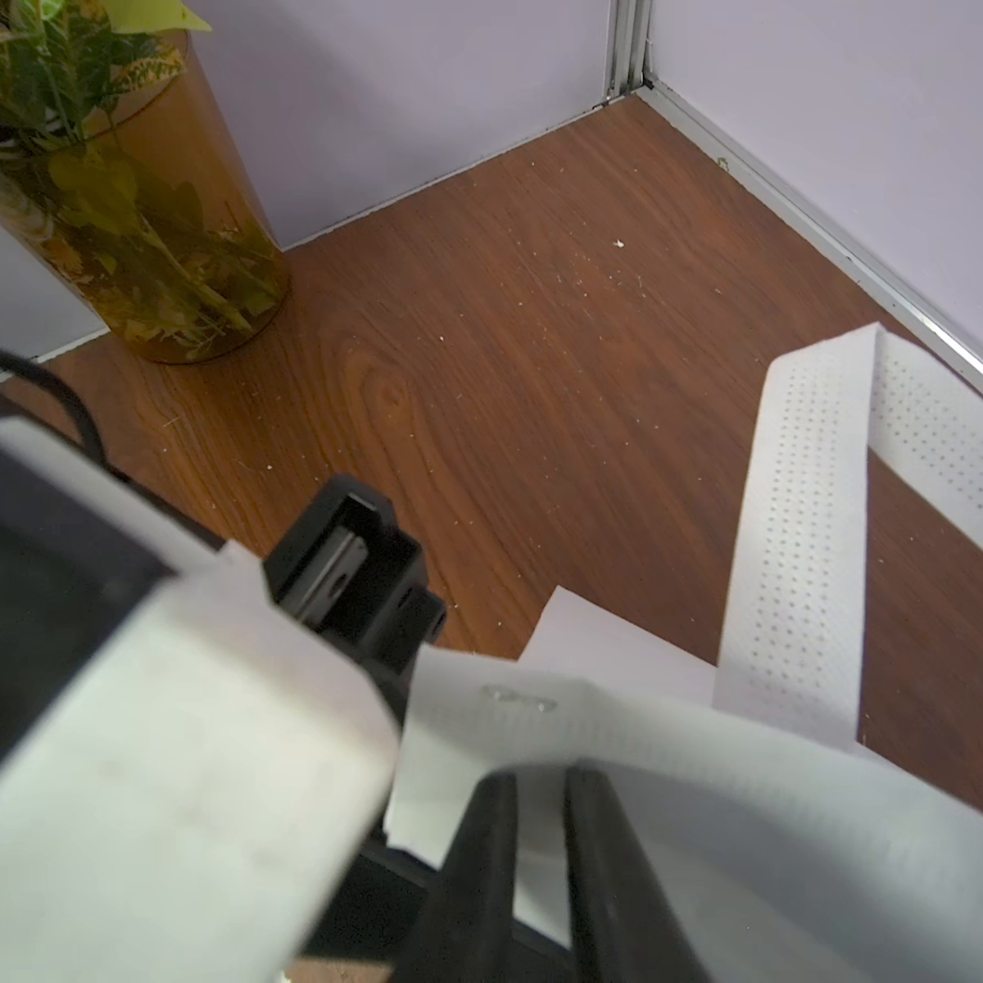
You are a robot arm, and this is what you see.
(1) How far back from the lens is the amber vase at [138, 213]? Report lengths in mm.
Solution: 360
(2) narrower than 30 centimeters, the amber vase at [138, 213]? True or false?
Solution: true
